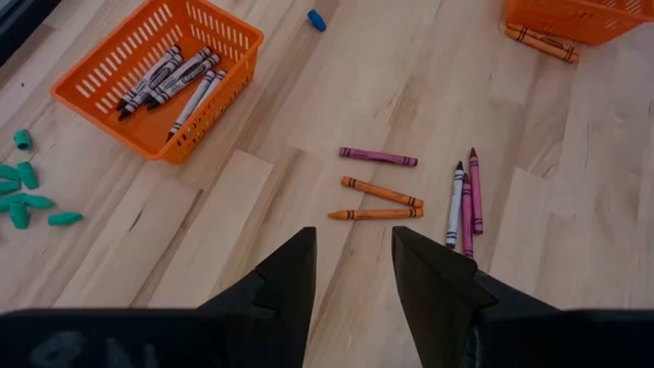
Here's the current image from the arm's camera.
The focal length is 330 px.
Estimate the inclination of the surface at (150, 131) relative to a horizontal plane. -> 2°
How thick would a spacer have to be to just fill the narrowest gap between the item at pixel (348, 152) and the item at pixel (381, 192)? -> 21 millimetres
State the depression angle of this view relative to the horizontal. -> 72°
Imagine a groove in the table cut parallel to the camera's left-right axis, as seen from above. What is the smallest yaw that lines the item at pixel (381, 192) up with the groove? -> 17°
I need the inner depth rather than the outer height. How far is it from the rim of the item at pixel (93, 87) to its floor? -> 55 millimetres
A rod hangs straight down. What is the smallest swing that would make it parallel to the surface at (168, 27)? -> 12°
